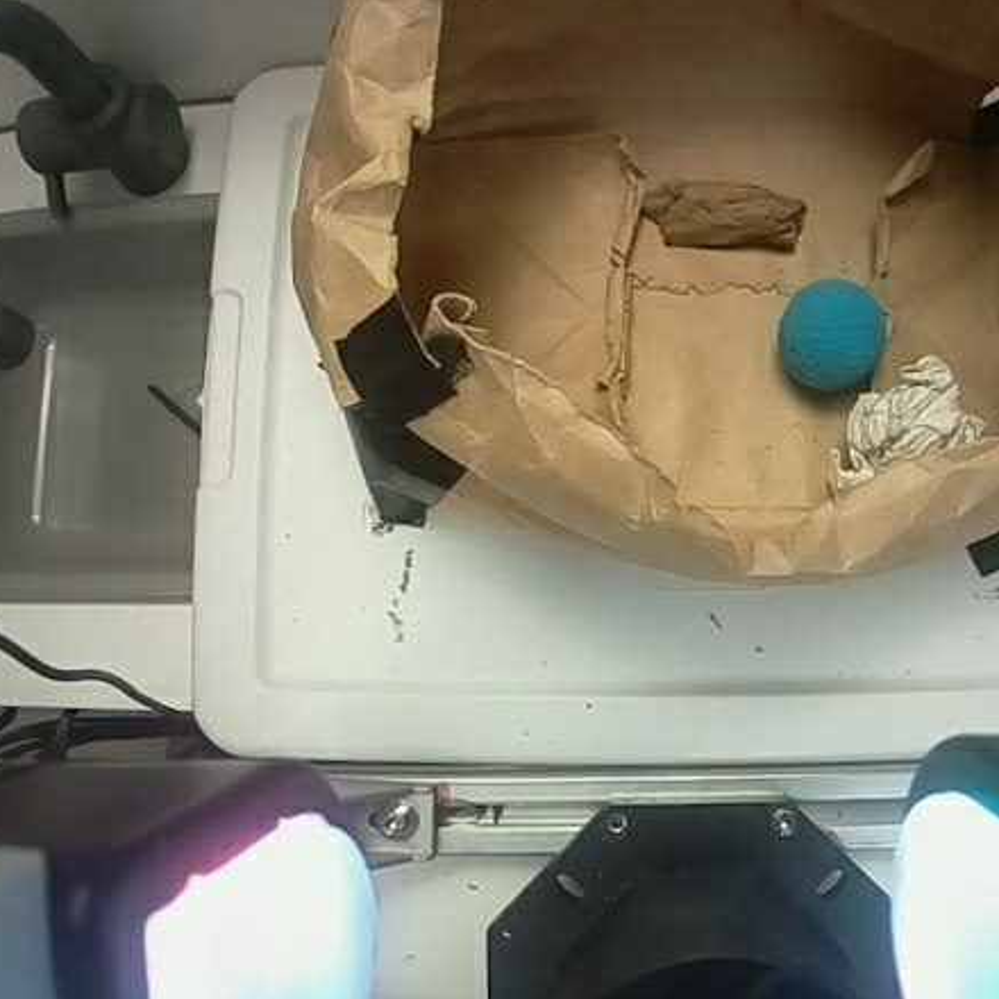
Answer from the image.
If the crumpled white paper wad were nudged slightly rightward in the image, would it get farther sideways from the white plastic lid? Answer in JSON. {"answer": "yes"}
If a robot misplaced the crumpled white paper wad onto the brown wood chunk's location, which direction in the image fixes it, left or right? Answer in JSON. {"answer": "right"}
Should the camera swing right or left to carry the brown wood chunk away from the centre of the view? Answer in JSON. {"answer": "left"}
